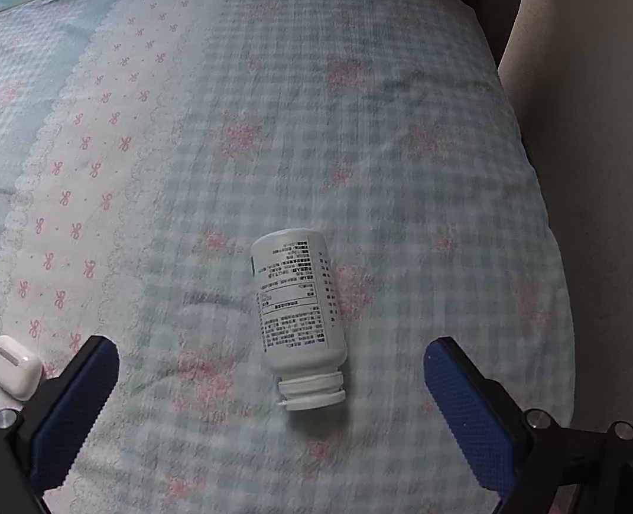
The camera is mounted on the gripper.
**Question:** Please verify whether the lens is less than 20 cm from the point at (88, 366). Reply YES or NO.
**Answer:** YES

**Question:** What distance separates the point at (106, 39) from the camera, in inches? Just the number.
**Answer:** 13.6

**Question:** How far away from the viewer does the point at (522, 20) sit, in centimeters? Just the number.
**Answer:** 46.8

